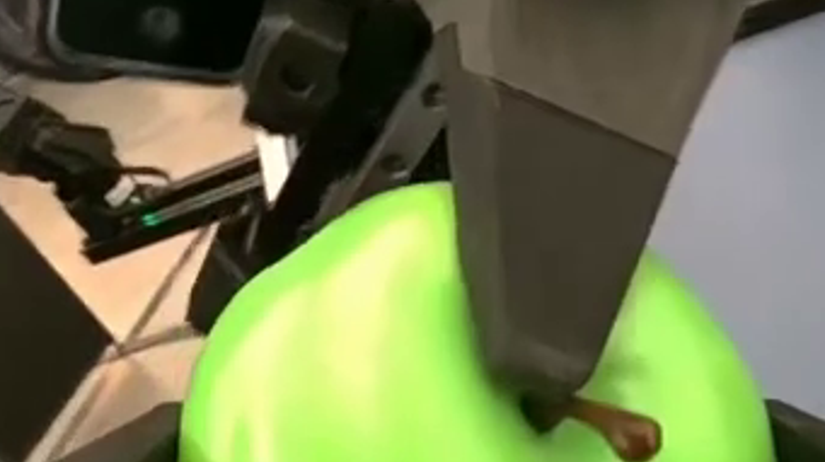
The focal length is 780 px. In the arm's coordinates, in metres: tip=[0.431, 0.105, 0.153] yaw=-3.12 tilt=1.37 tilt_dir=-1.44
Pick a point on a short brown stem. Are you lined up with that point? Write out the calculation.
Short brown stem: at (613, 431)
Where the gripper would land, going straight down: (463, 429)
Error right in the image ≈ 0.021 m
Error up in the image ≈ -0.020 m
Image right, in the arm's axes = (cos(yaw), sin(yaw)) = (cos(-3.12), sin(-3.12)) = (-1.000, -0.022)
Image up, in the arm's axes = (-sin(yaw), cos(yaw)) = (0.022, -1.000)
Move = error right × image right + error up × image up = 0.021 × (-1.000, -0.022) + (-0.020) × (0.022, -1.000) = (-0.021, 0.020) m
Goal = tip + move = (0.431, 0.105) + (-0.021, 0.020) = (0.410, 0.125) m
Distance to move = √((-0.021)² + 0.020²) = 0.029 m
Lined up (within 0.02 m)? 0.029 ≥ 0.02, so no
